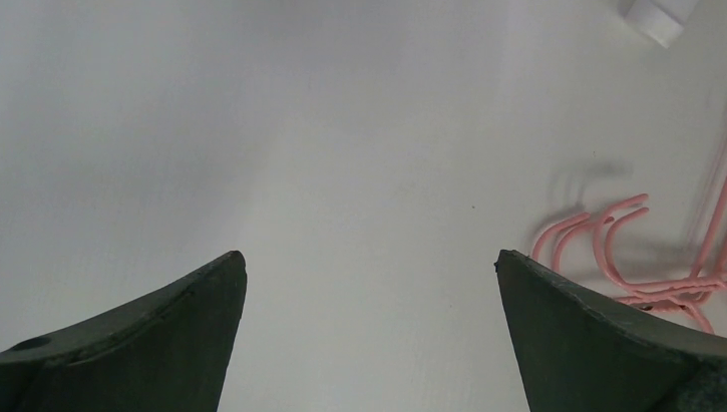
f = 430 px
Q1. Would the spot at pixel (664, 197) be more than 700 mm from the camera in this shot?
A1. no

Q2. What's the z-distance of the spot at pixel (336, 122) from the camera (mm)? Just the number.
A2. 266

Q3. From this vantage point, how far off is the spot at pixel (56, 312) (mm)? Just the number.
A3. 248

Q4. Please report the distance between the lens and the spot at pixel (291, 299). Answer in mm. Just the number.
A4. 256

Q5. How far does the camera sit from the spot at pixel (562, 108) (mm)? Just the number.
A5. 275

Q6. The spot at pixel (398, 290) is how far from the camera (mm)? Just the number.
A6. 260

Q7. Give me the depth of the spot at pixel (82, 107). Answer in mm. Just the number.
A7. 258

